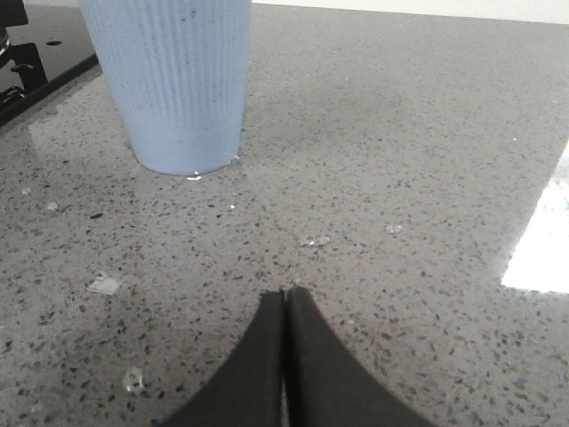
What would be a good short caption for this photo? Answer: A light blue cup stands on a speckled countertop in front of a dark gripper.
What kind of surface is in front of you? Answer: It is a grey, speckled, stone-like countertop with a slight shine.
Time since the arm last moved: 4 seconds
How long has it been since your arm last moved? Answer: 4 seconds
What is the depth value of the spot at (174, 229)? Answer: From the lens, the spot at (174, 229) is about 19.2 centimeters away.
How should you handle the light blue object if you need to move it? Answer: Grip it gently around its sides and keep it upright in case there is something inside.
